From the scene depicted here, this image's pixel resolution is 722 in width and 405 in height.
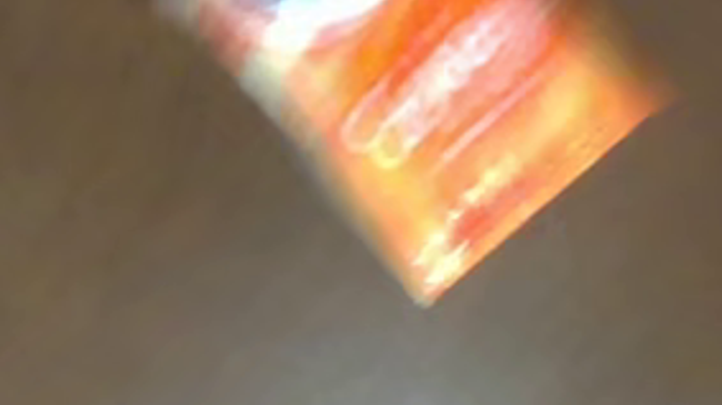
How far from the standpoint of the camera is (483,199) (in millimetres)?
149

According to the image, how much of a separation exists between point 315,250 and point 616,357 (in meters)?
0.077

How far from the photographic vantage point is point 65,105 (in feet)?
0.532

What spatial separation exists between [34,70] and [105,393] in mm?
71

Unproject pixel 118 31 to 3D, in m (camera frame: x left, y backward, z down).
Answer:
(0.047, -0.161, -0.033)

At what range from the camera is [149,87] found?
0.540 feet

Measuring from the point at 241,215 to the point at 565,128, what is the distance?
0.219ft

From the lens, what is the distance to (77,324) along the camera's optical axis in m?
0.173

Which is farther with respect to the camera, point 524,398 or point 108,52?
point 524,398

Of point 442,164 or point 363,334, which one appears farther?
point 363,334

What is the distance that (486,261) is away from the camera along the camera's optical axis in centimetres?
18.7

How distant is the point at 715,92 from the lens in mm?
187

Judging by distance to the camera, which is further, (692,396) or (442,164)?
(692,396)

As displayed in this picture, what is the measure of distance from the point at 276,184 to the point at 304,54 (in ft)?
0.146

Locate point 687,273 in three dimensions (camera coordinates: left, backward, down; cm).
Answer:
(-7.4, -19.6, 1.7)

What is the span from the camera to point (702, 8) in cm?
18.2

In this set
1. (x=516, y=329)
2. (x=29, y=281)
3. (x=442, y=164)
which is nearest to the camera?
(x=442, y=164)

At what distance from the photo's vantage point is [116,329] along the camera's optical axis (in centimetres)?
17.4

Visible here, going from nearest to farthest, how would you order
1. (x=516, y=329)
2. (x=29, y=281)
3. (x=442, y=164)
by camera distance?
1. (x=442, y=164)
2. (x=29, y=281)
3. (x=516, y=329)

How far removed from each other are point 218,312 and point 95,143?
0.044m

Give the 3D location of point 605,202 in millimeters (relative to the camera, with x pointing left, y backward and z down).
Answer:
(-53, -189, 1)

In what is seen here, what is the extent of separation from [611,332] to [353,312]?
0.061m

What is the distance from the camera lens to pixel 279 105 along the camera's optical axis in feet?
0.559
